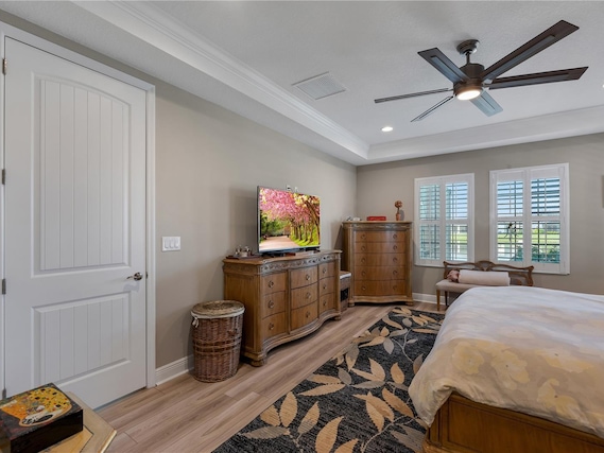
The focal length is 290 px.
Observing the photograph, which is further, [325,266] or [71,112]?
[325,266]

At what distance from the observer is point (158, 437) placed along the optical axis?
70.6 inches

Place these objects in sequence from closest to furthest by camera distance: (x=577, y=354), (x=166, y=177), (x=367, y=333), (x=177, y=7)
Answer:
(x=577, y=354) < (x=177, y=7) < (x=166, y=177) < (x=367, y=333)

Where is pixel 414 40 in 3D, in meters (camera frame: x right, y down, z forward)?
(0.89, -1.47, 2.24)

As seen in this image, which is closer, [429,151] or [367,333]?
[367,333]

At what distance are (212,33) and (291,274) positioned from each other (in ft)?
7.43

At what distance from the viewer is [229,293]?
2944 millimetres

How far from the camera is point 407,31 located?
213cm

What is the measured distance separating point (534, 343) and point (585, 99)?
3429mm

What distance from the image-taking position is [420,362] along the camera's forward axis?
8.85 feet

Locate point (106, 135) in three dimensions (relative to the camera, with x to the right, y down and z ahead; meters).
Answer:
(-1.44, -0.67, 2.15)

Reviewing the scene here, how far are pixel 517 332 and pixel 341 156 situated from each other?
383 cm

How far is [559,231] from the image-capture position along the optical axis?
3945 millimetres

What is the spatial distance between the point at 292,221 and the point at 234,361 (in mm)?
1638

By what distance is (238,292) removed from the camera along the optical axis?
2.87m

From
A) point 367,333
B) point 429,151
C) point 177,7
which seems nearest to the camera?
point 177,7

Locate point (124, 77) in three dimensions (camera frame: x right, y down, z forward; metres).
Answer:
(-1.37, -1.15, 2.24)

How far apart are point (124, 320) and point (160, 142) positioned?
1474mm

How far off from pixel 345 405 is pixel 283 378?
2.05 feet

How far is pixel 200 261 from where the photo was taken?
2.76 metres

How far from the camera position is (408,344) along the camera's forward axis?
3115 mm

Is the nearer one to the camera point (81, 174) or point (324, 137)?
point (81, 174)

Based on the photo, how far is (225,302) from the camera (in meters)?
2.75
